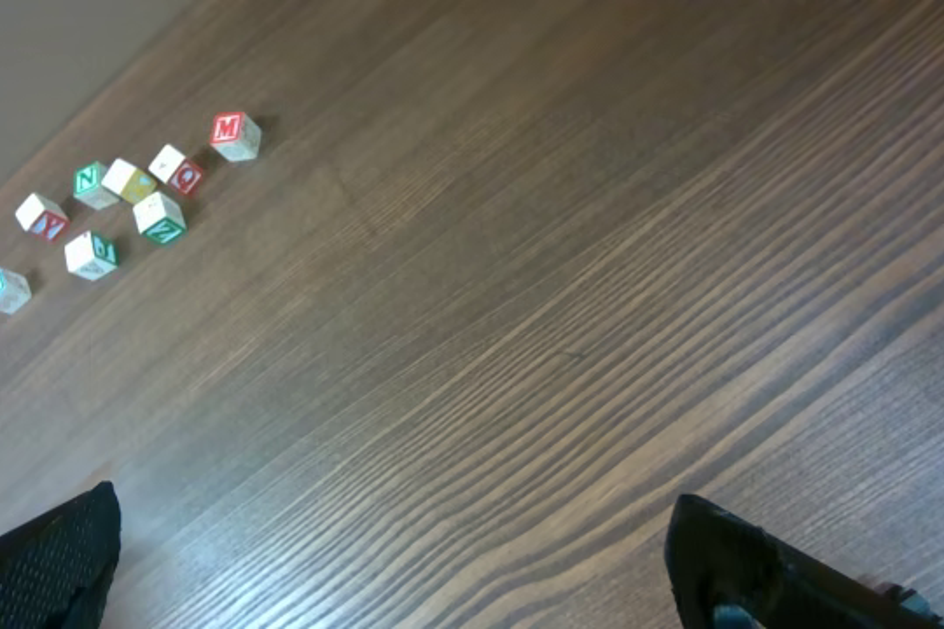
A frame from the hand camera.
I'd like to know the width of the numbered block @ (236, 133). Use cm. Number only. 4.1
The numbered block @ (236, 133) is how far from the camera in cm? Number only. 49.5
